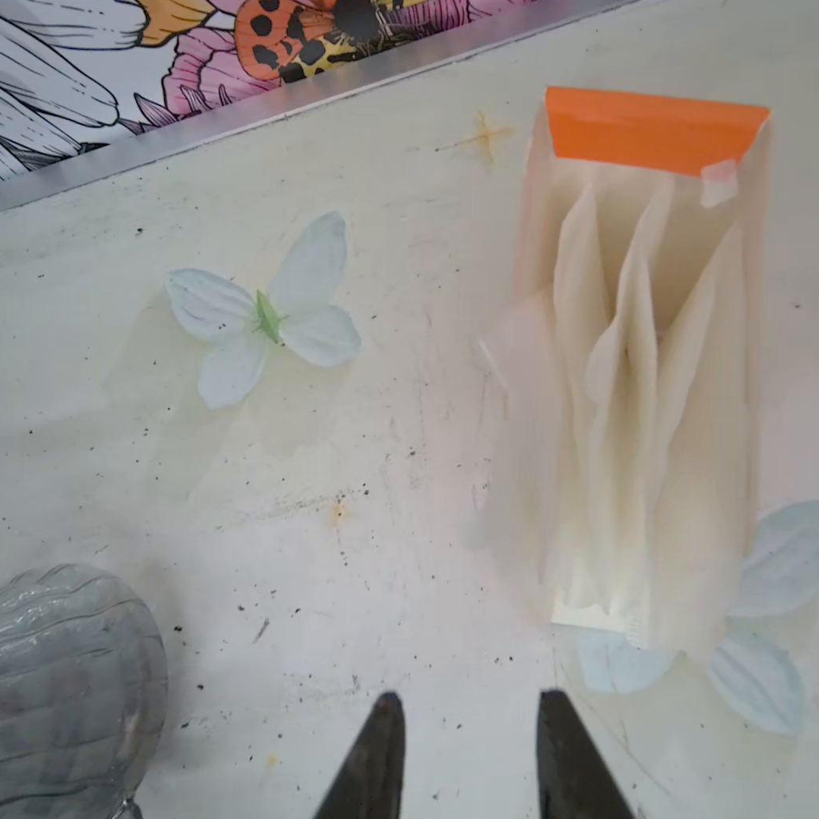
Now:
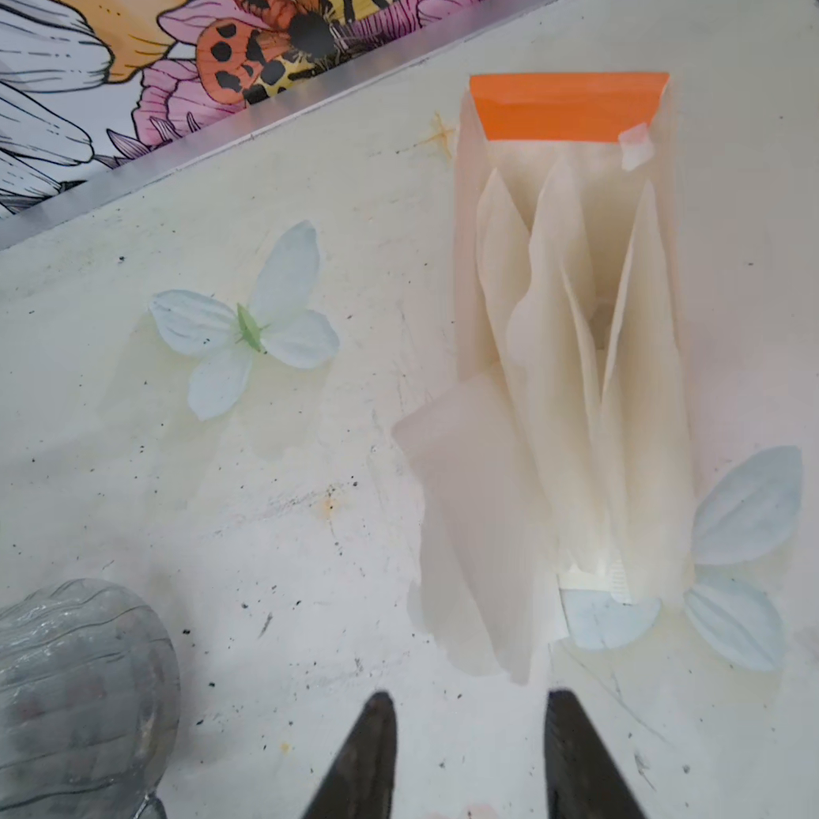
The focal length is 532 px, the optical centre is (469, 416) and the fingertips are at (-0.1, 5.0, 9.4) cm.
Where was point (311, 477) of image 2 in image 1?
[320, 481]
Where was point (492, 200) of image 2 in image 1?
[579, 224]
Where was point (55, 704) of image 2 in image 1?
[37, 700]
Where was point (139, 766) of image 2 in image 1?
[119, 768]
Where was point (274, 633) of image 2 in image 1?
[270, 640]
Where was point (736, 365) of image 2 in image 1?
[774, 410]
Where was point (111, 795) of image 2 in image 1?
[88, 797]
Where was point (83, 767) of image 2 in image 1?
[61, 766]
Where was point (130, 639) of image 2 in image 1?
[118, 632]
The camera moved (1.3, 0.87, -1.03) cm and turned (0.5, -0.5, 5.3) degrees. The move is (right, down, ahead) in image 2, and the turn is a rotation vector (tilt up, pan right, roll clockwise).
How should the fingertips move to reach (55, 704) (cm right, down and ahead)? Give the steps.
In image 1: (37, 700)
Lens distortion: small
Without the rotation = (37, 700) rotated by (-0.5, 0.5, -5.3) degrees = (71, 743)
Shift in y = 743 - 704 = 39 px
Pixels from centre = 743 - 416 = 327 px
Depth = (focal length * move down - pixels from centre * move ahead) / shift = (532 * 0.87 - 327 * (-1.03)) / 39 = (462.84 - (-336.81)) / 39 = 799.65 / 39 = 20.5 cm
Right of the camera ≈ -16.0 cm
Down from the camera ≈ 10.3 cm
From the fingertips = (right, down, depth) - fingertips = (-16.0, 10.3, 20.5) - (-0.1, 5.0, 9.4) = (-15.9, 5.3, 11.1) cm
Would the fingertips close on that exact spot? no
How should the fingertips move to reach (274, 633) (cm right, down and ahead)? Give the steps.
In image 1: (270, 640)
Lens distortion: small
Without the rotation = (270, 640) rotated by (-0.5, 0.5, -5.3) degrees = (296, 662)
Shift in y = 662 - 633 = 29 px
Pixels from centre = 662 - 416 = 246 px
Depth = (focal length * move down - pixels from centre * move ahead) / shift = (532 * 0.87 - 246 * (-1.03)) / 29 = (462.84 - (-253.38)) / 29 = 716.22 / 29 = 24.7 cm
Right of the camera ≈ -9.0 cm
Down from the camera ≈ 9.4 cm
From the fingertips = (right, down, depth) - fingertips = (-9.0, 9.4, 24.7) - (-0.1, 5.0, 9.4) = (-8.9, 4.4, 15.3) cm
Would the fingertips close on that exact spot? no
